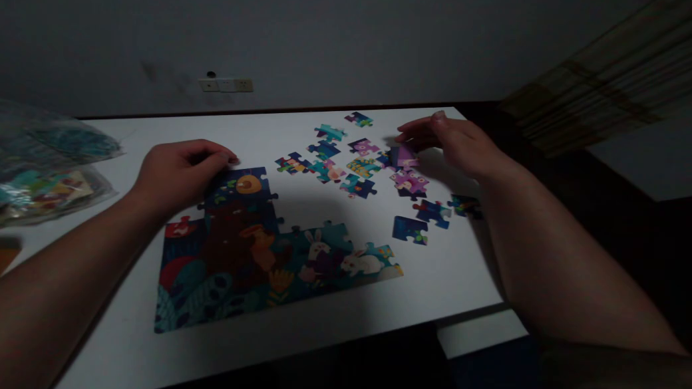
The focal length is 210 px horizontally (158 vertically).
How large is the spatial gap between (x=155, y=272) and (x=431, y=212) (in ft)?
1.196

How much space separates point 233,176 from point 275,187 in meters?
0.066

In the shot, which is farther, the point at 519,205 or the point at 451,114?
the point at 451,114

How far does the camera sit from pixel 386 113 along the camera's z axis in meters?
0.446

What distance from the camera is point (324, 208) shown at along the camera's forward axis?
29.5 cm

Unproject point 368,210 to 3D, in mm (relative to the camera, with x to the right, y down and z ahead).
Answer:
(29, 30, 311)

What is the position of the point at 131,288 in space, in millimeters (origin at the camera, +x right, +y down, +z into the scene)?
(-227, 133, 198)

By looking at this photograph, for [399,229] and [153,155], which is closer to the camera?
[153,155]

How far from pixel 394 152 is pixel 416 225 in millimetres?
154

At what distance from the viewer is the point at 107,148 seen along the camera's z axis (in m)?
0.236

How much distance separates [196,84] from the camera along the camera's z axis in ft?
2.693

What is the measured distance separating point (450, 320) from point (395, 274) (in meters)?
0.385

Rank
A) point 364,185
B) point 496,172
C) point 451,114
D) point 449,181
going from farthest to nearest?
point 451,114 > point 449,181 > point 364,185 > point 496,172

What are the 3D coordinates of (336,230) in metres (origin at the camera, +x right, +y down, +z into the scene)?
(-0.014, 0.062, 0.283)

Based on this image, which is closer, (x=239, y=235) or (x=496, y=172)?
(x=239, y=235)

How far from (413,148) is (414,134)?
31 millimetres

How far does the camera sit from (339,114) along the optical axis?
403 millimetres

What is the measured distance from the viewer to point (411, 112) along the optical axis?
1.580ft

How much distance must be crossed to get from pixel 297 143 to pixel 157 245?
270 millimetres

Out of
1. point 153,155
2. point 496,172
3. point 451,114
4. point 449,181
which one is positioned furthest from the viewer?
point 451,114

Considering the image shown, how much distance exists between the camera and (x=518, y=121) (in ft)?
4.783

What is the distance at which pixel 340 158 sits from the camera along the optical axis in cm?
34.5

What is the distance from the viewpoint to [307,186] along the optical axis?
1.003ft
